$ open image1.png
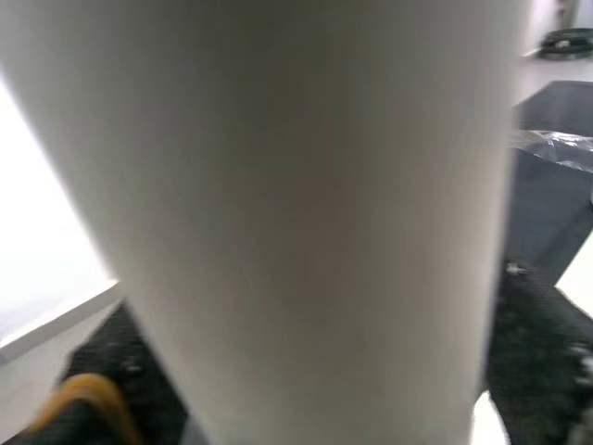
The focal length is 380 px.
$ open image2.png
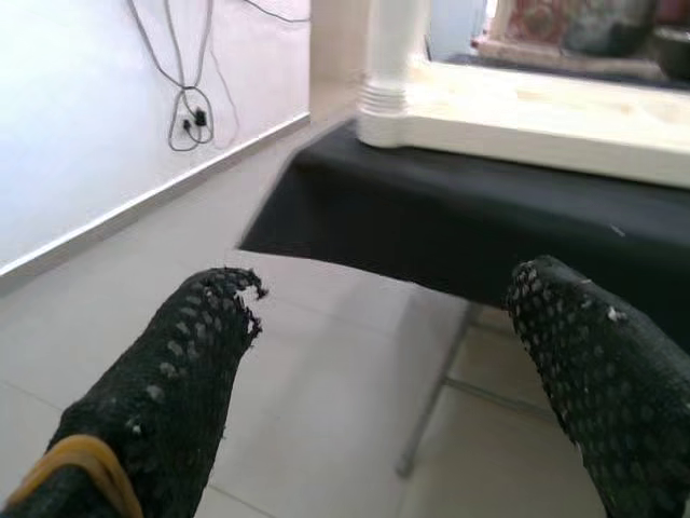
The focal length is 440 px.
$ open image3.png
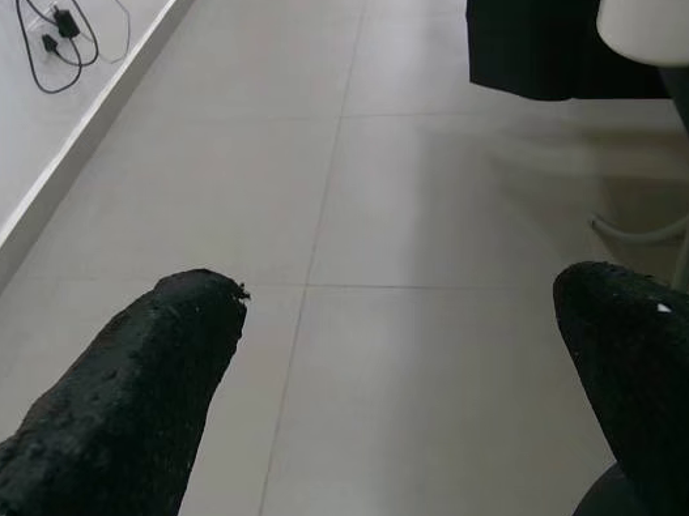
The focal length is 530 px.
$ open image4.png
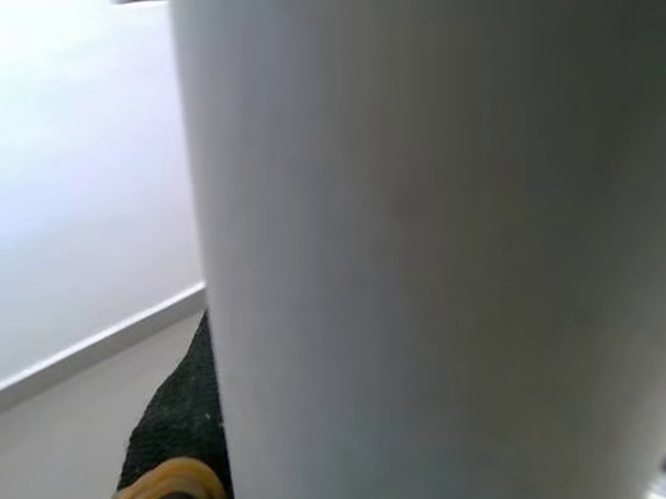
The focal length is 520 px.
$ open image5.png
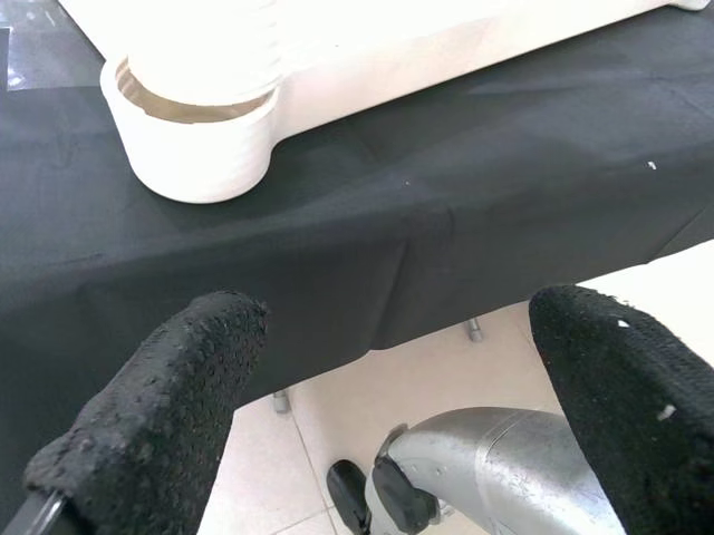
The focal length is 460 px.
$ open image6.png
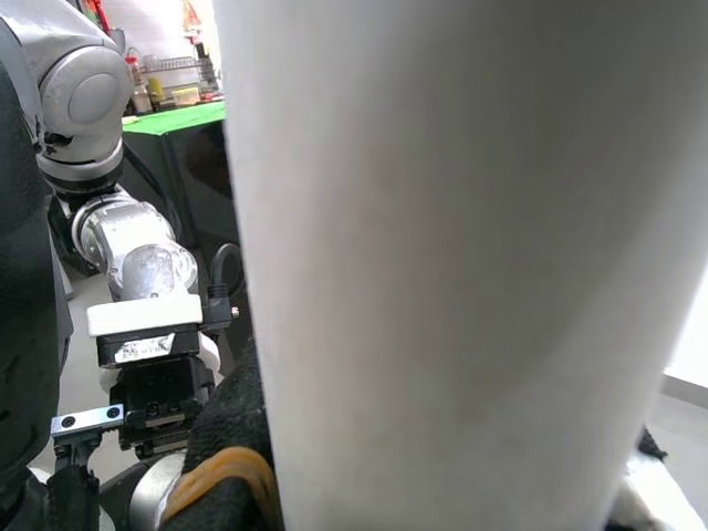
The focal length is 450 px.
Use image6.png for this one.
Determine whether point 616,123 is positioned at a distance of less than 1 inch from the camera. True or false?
false
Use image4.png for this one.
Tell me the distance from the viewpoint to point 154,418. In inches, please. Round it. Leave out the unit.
3
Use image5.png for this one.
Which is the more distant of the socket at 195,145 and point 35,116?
point 35,116
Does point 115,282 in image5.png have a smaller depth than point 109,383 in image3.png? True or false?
false
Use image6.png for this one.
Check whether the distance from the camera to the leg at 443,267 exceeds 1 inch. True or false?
true
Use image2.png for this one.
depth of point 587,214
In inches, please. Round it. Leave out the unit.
14
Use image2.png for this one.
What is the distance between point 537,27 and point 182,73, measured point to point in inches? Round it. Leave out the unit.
49
